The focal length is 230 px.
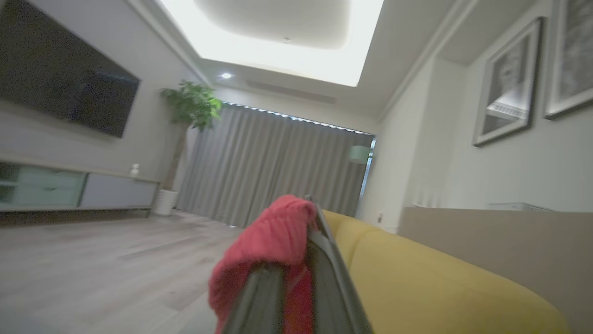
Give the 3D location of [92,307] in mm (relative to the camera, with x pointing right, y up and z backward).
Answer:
(-956, -568, -1023)

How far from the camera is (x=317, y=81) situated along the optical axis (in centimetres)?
323.8

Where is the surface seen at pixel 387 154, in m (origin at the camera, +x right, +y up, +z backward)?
(1.078, 0.371, -2.725)

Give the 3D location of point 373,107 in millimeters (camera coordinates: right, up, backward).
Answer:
(1158, 1189, -3453)

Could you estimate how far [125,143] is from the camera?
2.65 meters

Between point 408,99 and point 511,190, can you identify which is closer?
point 511,190

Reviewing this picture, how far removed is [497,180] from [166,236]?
2745 millimetres

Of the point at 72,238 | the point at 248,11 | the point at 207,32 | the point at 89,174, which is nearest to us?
the point at 72,238

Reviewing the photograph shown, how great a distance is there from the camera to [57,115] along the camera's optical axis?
5.959 ft

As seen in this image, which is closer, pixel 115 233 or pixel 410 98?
pixel 115 233

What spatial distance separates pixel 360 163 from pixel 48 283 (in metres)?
3.66

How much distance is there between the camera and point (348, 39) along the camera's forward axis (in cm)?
229.1

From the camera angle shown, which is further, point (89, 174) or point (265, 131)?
point (265, 131)

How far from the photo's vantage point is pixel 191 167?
3989 mm

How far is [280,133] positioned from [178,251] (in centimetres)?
253.9

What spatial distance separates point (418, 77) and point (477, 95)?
0.77 m

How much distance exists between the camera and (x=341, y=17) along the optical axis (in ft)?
6.77

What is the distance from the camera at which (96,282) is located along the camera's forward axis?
1226mm

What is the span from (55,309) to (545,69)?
2481 mm

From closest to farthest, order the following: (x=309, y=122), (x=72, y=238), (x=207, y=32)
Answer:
(x=72, y=238)
(x=207, y=32)
(x=309, y=122)

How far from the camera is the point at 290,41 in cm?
256.0

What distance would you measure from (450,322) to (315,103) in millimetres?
3793

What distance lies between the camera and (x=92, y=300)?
1.07 metres
